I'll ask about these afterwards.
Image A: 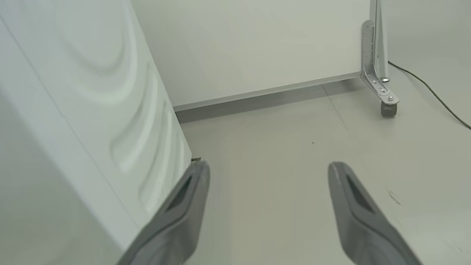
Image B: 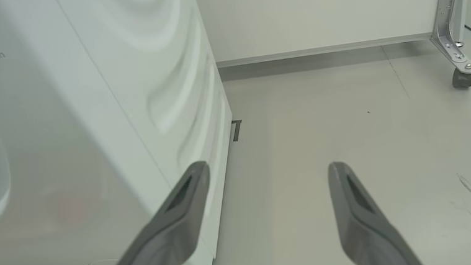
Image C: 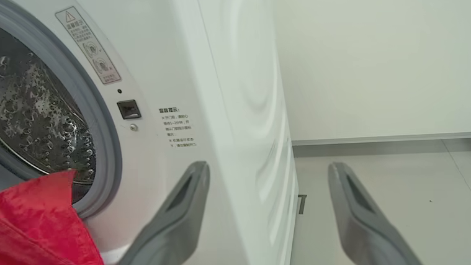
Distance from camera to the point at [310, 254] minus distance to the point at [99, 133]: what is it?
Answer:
The distance from the camera to the point at [310, 254] minus the distance to the point at [99, 133] comes out to 31.2 centimeters.
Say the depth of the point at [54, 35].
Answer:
From the viewpoint of this photo, the point at [54, 35] is 33.2 centimeters away.
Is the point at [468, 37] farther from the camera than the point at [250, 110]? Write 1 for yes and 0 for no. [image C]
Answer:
1
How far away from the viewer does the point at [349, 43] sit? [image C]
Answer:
The z-distance from the camera to the point at [349, 43] is 83.9 centimeters.
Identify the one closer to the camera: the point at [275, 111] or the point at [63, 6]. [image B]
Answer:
Measured from the camera, the closer of the point at [275, 111] and the point at [63, 6] is the point at [63, 6].
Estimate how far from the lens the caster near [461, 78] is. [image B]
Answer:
The distance between the lens and the caster near [461, 78] is 70.8 centimeters.
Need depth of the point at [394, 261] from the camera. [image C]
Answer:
The point at [394, 261] lies at roughly 6.5 centimeters from the camera.
